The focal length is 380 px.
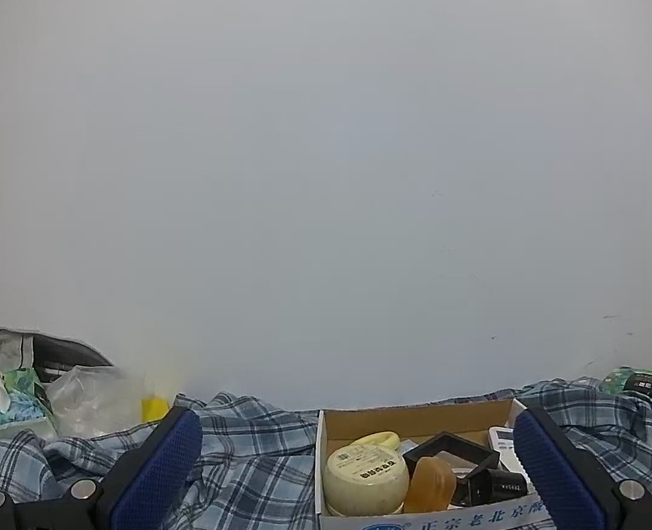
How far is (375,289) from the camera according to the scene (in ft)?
1.610

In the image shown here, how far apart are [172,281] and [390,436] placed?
33.4 cm

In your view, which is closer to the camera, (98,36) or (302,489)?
(302,489)

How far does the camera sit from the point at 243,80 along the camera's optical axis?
1.494 feet

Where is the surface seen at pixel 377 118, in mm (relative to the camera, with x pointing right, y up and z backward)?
(66, 197, -472)

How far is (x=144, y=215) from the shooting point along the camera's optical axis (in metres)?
0.462

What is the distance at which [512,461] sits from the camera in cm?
29.8

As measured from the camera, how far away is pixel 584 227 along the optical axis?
0.506 meters

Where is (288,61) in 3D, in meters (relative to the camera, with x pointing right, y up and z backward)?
(-0.055, 0.278, -0.457)

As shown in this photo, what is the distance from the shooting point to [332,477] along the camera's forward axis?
0.261m

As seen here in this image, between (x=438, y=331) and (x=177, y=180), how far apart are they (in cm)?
41.1

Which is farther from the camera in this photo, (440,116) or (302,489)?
(440,116)

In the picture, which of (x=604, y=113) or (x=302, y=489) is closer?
(x=302, y=489)

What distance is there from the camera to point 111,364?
0.445m

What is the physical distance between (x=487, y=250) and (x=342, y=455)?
352 mm

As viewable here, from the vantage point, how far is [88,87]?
43.5 centimetres

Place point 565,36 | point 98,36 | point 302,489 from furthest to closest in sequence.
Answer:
1. point 565,36
2. point 98,36
3. point 302,489

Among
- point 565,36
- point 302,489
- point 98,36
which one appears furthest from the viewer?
point 565,36

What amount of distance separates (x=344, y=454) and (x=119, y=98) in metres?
0.534

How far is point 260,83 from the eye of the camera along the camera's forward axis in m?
0.458

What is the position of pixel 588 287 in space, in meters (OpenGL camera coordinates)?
(0.436, -0.028, -0.513)

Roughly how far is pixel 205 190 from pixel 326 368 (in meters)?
0.285

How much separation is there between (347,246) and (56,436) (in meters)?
0.403
